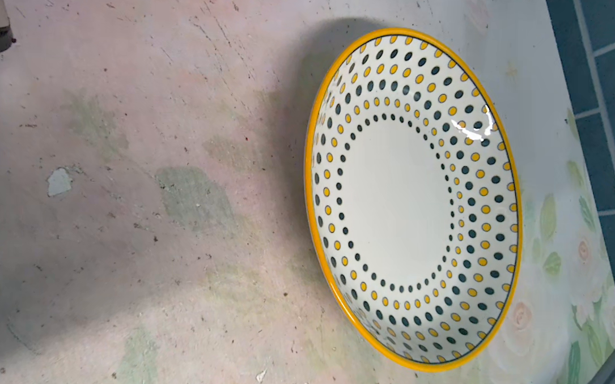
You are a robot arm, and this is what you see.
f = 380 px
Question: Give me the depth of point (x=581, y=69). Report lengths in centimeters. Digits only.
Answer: 52.9

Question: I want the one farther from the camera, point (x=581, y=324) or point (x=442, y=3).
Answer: point (x=581, y=324)

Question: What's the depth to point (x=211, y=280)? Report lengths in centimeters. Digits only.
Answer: 19.4

